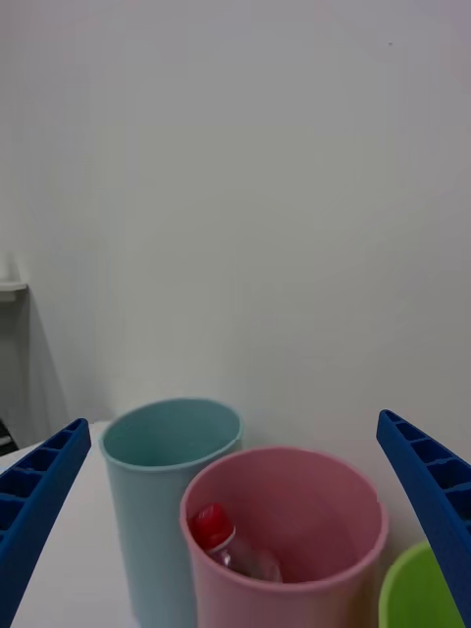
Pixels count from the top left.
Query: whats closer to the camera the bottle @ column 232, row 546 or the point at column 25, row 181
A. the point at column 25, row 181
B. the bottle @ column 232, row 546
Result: B
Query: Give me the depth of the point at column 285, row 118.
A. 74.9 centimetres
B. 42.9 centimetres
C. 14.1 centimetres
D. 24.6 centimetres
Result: B
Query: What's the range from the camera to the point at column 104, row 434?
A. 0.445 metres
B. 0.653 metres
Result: A
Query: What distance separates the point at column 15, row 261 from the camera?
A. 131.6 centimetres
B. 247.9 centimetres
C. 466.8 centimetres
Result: A
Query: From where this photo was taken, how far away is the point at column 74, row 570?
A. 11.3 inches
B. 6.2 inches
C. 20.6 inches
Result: C
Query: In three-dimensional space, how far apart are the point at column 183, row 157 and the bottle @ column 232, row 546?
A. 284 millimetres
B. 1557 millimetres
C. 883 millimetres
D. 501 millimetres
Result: D
